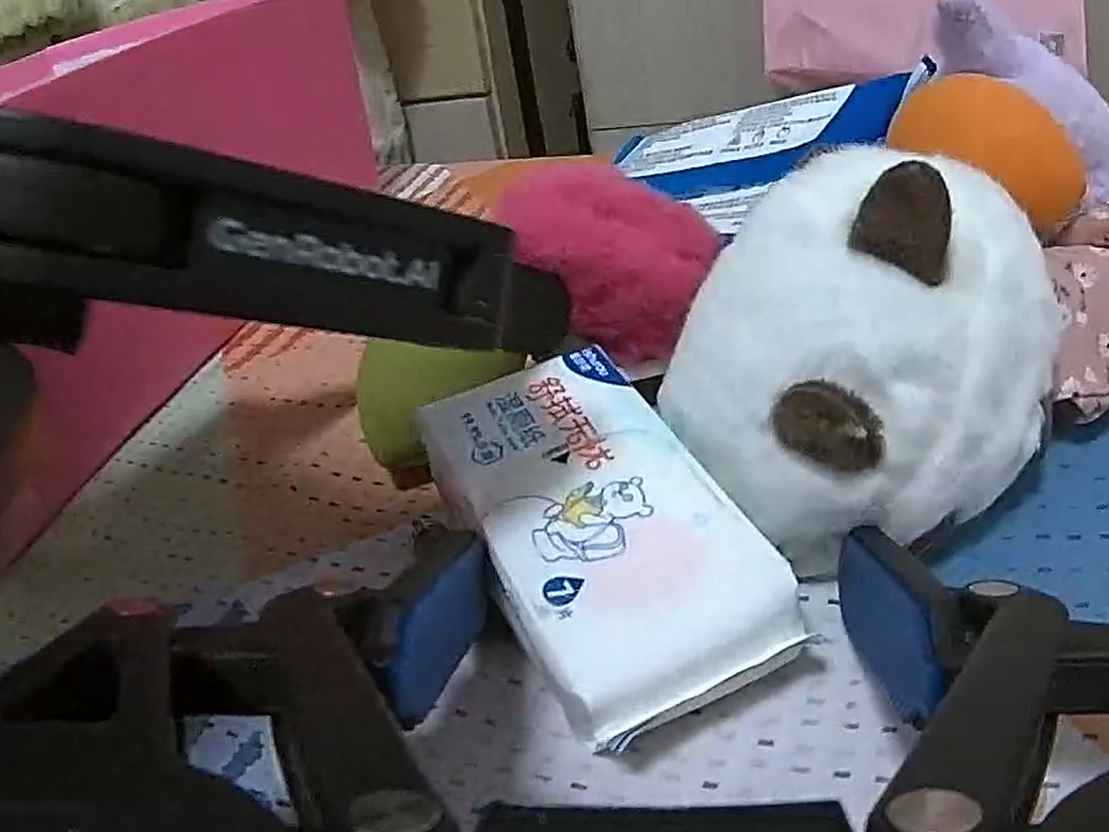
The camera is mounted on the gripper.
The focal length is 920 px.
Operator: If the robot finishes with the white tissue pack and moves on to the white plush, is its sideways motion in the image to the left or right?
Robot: right
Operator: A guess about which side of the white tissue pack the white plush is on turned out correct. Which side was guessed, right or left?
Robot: right
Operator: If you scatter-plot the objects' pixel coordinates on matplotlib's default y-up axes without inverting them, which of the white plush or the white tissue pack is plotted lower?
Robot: the white plush
